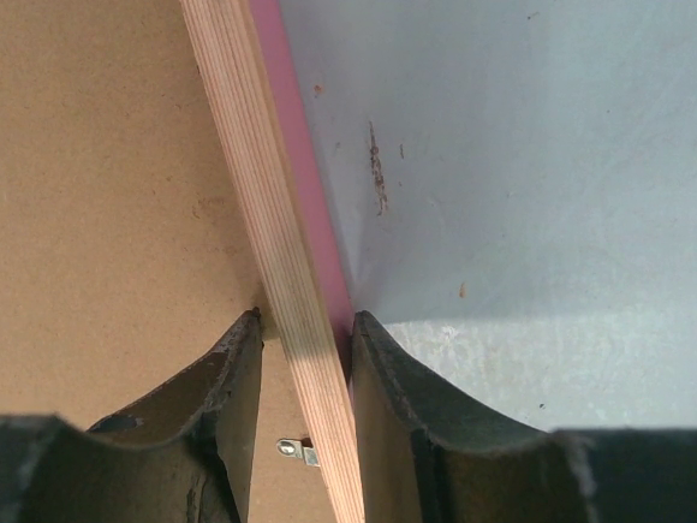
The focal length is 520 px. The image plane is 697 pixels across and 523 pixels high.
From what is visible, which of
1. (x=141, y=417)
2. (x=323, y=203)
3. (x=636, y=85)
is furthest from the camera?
(x=323, y=203)

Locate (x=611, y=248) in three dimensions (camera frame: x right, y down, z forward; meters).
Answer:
(0.065, -0.003, 0.132)

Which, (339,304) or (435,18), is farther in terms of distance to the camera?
(339,304)

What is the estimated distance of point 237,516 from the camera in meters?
0.091

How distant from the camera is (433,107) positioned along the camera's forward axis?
126mm

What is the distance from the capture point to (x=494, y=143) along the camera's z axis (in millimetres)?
127

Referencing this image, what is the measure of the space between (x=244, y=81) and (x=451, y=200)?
0.059 metres

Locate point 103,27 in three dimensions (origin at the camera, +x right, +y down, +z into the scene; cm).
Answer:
(-6.2, -5.9, 12.6)

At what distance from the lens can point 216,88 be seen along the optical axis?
12.1 centimetres

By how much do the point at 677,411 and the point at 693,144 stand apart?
0.242 ft

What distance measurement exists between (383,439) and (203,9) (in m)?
0.098

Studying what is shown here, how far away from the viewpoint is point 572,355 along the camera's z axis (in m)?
0.146

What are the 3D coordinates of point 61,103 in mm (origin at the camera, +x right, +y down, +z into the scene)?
(-79, -44, 137)

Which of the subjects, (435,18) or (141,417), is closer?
(141,417)

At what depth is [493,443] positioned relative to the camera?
0.220ft

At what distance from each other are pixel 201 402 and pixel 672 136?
0.375 ft

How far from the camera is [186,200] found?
0.466 ft

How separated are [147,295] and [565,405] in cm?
12.9

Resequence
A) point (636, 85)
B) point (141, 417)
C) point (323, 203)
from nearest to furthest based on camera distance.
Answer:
point (141, 417) < point (636, 85) < point (323, 203)

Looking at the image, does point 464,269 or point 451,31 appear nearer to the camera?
point 451,31

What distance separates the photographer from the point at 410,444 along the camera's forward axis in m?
0.063

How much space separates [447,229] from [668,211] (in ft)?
0.166

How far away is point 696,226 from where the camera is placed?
12.6 centimetres
